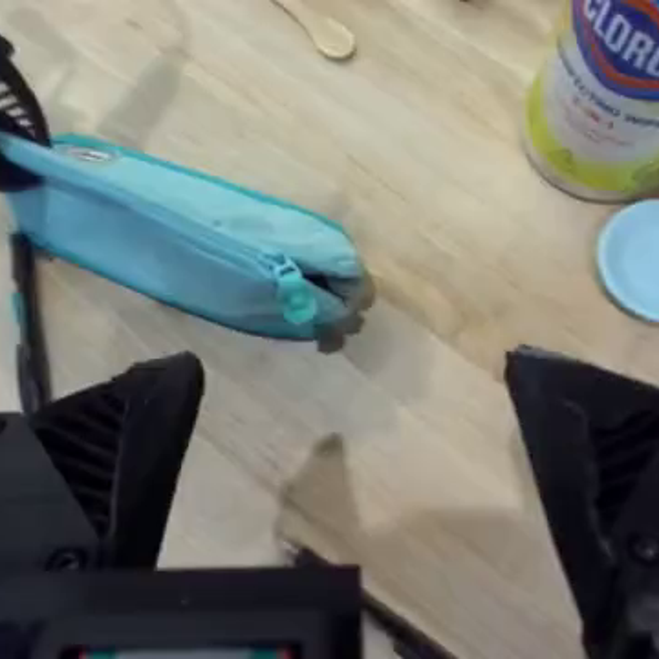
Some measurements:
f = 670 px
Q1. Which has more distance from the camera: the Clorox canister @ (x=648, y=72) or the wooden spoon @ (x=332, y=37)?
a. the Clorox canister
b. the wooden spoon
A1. b

